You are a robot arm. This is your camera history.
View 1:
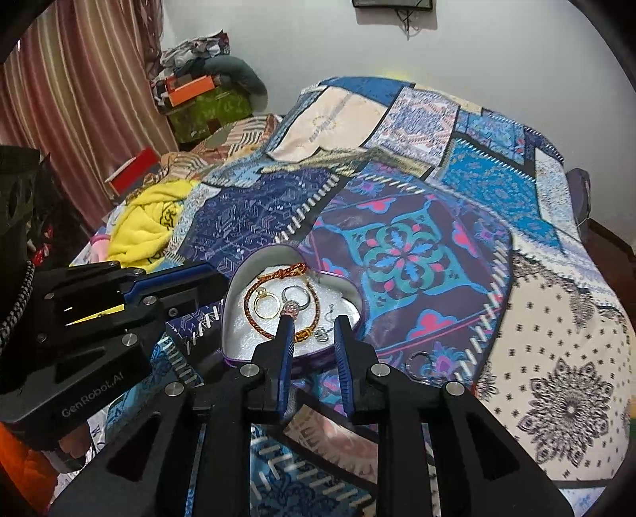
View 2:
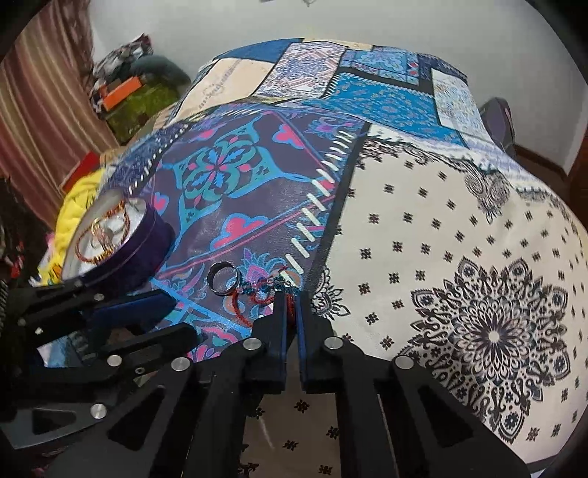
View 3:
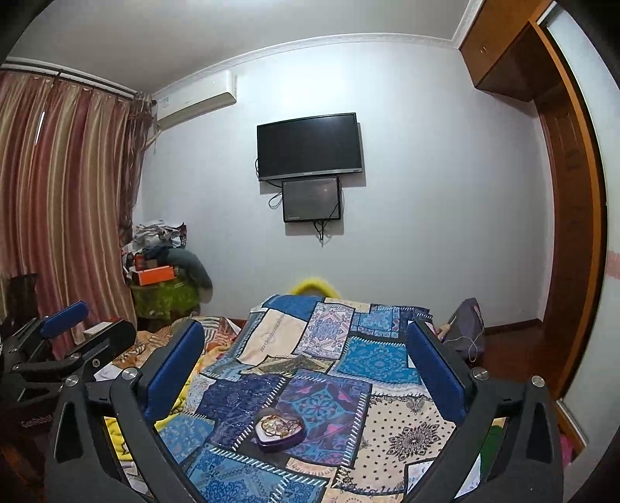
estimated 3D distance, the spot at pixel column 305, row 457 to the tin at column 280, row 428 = 7.8 cm
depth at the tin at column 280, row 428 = 36.0 cm
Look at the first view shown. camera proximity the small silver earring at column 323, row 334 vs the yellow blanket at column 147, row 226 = the small silver earring
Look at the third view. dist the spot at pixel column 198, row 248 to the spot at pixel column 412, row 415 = 189.9 cm
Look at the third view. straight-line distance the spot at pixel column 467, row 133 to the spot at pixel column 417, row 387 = 172.9 cm
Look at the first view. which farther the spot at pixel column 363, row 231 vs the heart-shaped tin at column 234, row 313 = the spot at pixel column 363, row 231
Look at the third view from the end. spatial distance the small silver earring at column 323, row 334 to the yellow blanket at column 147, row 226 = 42.7 cm
